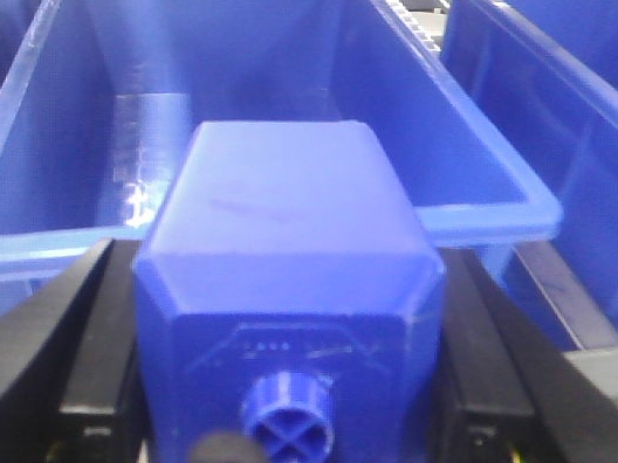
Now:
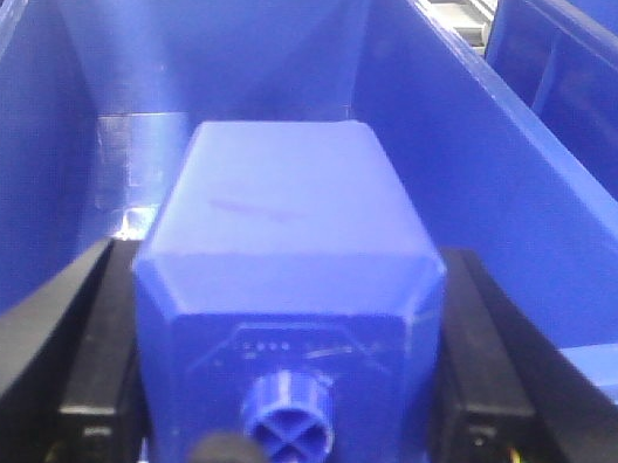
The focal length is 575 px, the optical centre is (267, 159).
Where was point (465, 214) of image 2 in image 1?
[405, 160]
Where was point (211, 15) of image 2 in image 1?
[210, 11]
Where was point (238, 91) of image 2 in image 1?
[232, 76]
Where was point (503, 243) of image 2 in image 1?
[428, 176]
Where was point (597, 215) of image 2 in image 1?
[479, 140]
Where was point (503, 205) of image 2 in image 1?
[428, 147]
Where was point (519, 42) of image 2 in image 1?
[464, 34]
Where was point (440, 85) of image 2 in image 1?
[390, 63]
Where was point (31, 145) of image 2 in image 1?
[66, 107]
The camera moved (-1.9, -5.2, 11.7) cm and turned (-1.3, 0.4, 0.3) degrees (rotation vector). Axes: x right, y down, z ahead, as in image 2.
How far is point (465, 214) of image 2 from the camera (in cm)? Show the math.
In image 1: (405, 160)
Lens distortion: small
With the camera's turn undone = (405, 160) rotated by (1.3, -0.4, -0.3) degrees = (401, 146)
Shift in y = 146 - 214 = -68 px
Pixels from centre = 146 - 159 = -13 px
Depth = (focal length * move down - pixels from centre * move ahead) / shift = (575 * (-5.2) - (-13) * 11.7) / (-68) = (-2990 - (-152.1)) / (-68) = -2837.9 / (-68) = 41.7 cm
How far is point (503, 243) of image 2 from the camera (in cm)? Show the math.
In image 1: (428, 176)
Lens distortion: small
With the camera's turn undone = (428, 176) rotated by (1.3, -0.4, -0.3) degrees = (424, 162)
Shift in y = 162 - 243 = -81 px
Pixels from centre = 162 - 159 = 3 px
Depth = (focal length * move down - pixels from centre * move ahead) / shift = (575 * (-5.2) - 3 * 11.7) / (-81) = (-2990 - 35.1) / (-81) = -3025.1 / (-81) = 37.3 cm
